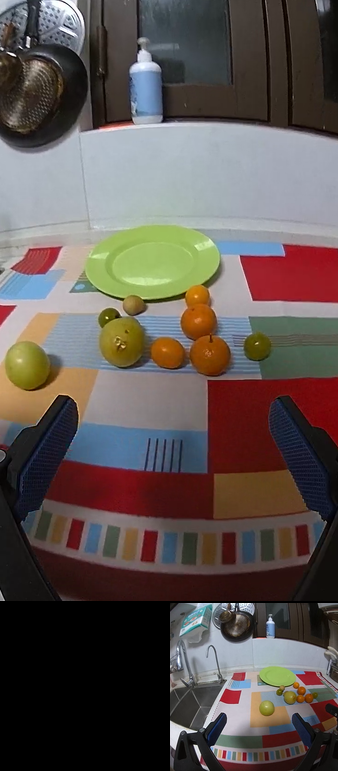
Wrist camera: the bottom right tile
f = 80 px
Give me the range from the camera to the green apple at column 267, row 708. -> 239 mm.
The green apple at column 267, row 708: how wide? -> 50 mm.
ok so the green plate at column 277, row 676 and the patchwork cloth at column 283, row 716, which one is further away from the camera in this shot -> The green plate.
